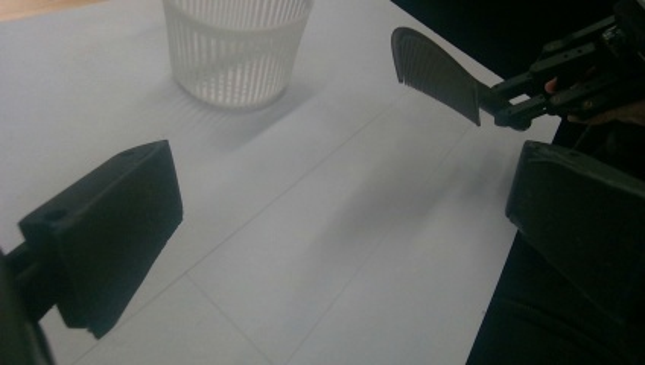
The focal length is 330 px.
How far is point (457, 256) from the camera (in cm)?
31.4
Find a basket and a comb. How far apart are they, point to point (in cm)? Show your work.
Basket: pixel (235, 46), depth: about 26.4 cm
Comb: pixel (437, 72), depth: about 23.3 cm
Offset across the image: about 15.5 cm
Depth offset = 26.4 - 23.3 = 3.1 cm
Distance = sqrt(offset across the image^2 + depth offset^2) = sqrt(15.5^2 + 3.1^2) = 15.8 cm
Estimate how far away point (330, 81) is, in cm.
40.3
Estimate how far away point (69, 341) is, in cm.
19.1
